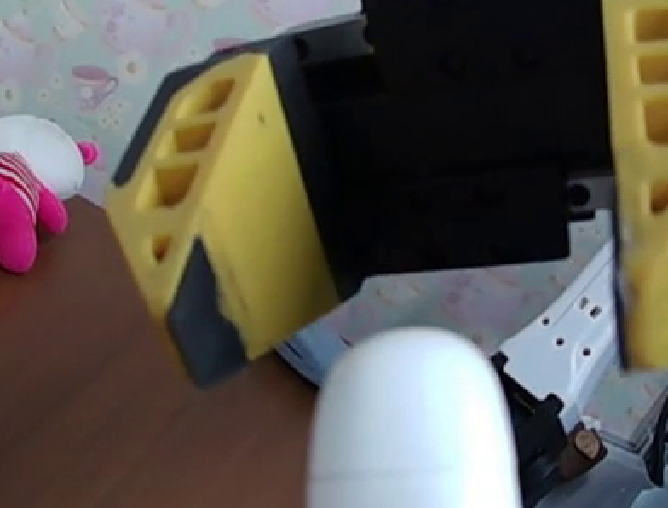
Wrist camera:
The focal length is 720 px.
Of the spot at <542, 355> and the spot at <133, 125>, the camera is closer to the spot at <542, 355>.
In this image, the depth of the spot at <639, 135> is roughly 8 cm.
By my estimate, the spot at <575, 314> is 43 cm from the camera.
The extra depth of the spot at <541, 94> over the spot at <426, 348> is 7 cm.
